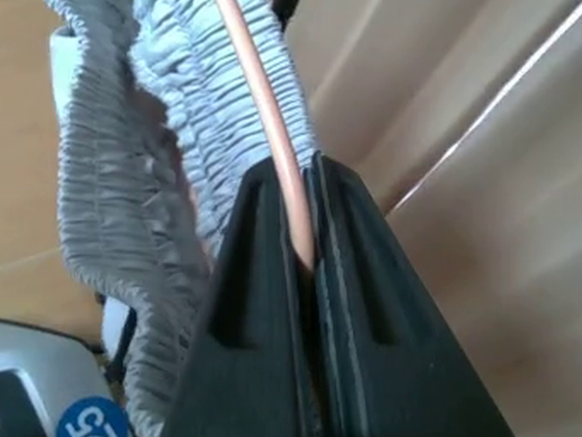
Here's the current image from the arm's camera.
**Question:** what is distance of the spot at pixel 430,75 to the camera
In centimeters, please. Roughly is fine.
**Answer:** 65 centimeters.

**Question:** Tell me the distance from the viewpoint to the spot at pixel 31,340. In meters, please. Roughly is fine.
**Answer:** 0.87 meters.

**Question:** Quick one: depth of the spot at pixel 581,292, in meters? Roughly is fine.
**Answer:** 0.62 meters.

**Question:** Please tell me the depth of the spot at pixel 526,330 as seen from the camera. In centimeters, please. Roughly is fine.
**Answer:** 71 centimeters.

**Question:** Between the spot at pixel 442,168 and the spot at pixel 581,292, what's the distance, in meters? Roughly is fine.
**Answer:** 0.21 meters.

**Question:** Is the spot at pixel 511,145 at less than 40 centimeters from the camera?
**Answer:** No.

